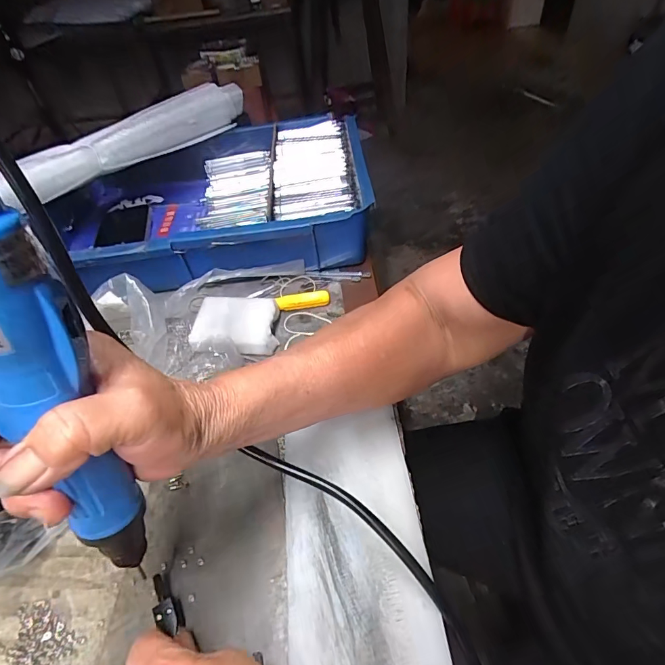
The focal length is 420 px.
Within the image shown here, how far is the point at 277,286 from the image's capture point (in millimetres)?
485

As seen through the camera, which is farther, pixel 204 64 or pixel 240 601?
pixel 204 64

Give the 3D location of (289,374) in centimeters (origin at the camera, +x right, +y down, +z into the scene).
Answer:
(-2.5, 2.4, 24.7)

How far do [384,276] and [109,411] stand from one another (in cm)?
130.0

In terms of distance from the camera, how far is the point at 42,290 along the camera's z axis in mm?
142

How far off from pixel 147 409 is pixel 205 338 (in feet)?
0.79

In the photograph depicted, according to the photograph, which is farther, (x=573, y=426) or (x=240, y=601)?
(x=240, y=601)

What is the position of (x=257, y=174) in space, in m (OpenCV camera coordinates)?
(-0.111, -0.234, 0.622)

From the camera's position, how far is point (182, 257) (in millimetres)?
453

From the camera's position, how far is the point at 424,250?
1444mm

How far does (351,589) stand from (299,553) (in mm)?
40

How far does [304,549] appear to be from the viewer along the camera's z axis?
28.7cm

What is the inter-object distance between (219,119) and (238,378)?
0.48 meters

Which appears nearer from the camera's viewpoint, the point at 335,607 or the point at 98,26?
the point at 335,607

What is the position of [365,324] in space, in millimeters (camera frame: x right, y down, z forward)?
(22, -5, 278)

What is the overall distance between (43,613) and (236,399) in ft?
0.71

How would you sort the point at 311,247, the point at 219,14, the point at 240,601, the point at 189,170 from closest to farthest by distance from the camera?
the point at 240,601 < the point at 311,247 < the point at 189,170 < the point at 219,14

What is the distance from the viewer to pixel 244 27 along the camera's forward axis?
132.8 cm

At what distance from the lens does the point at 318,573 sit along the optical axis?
0.910 feet

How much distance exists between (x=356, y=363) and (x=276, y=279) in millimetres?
246

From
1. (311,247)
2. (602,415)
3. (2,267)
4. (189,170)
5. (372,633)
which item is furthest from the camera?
(189,170)

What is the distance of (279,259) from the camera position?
0.47 meters

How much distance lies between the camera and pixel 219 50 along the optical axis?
1.39 meters
